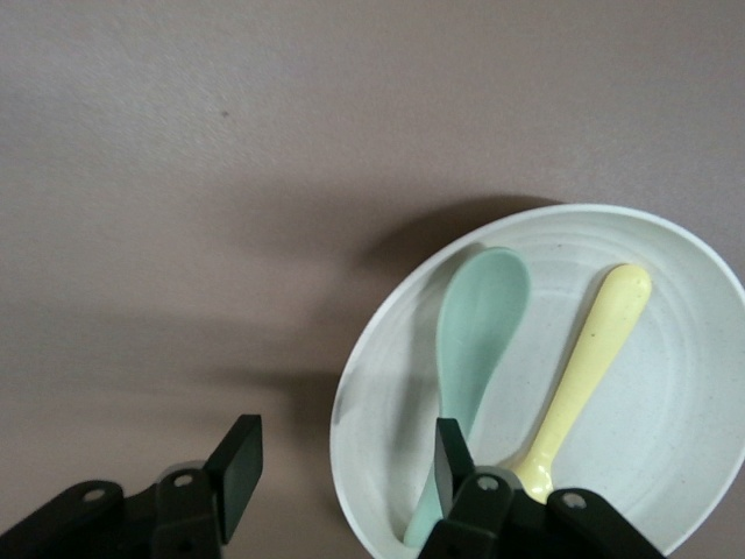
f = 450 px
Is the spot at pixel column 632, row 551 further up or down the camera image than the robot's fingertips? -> down
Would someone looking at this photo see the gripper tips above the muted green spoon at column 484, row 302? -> no
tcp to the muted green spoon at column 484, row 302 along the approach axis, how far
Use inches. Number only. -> 1.4
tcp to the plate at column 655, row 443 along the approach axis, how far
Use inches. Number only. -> 2.8
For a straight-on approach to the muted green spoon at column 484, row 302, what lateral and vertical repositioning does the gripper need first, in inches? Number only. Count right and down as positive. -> [2.2, -2.0]
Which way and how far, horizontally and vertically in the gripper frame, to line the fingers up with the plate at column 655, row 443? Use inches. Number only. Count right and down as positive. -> [6.2, 1.1]
